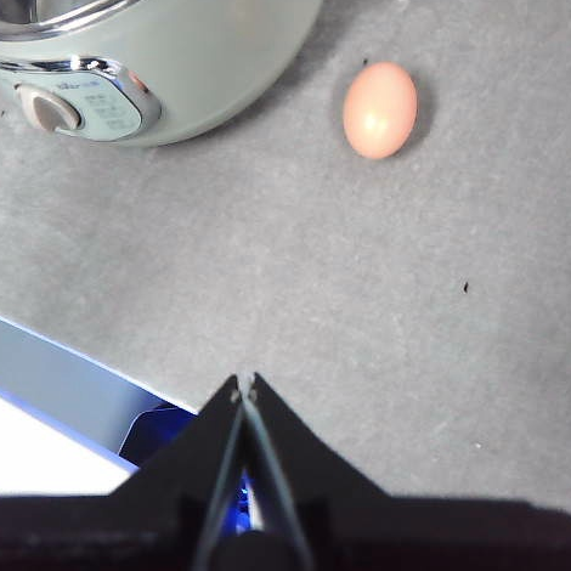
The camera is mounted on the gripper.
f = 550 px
- What distance lies between the egg and the tips of the gripper in millimeters?
= 238
